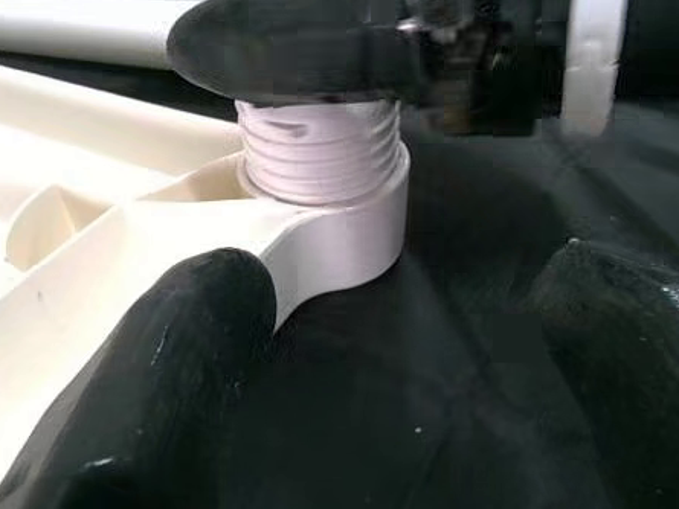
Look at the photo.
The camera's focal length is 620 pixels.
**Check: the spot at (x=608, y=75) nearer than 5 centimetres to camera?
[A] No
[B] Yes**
A

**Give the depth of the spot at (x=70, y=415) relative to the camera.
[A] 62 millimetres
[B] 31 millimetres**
A

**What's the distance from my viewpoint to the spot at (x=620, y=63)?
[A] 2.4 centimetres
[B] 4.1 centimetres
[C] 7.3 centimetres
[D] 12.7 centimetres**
D

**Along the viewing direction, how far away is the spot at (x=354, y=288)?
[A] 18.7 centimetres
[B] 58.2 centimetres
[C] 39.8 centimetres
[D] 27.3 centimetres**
A

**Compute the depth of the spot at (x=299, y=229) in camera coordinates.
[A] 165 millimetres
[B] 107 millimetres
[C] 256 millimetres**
A

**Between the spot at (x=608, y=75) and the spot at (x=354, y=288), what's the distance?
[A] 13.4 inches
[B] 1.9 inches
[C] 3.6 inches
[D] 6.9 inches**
C

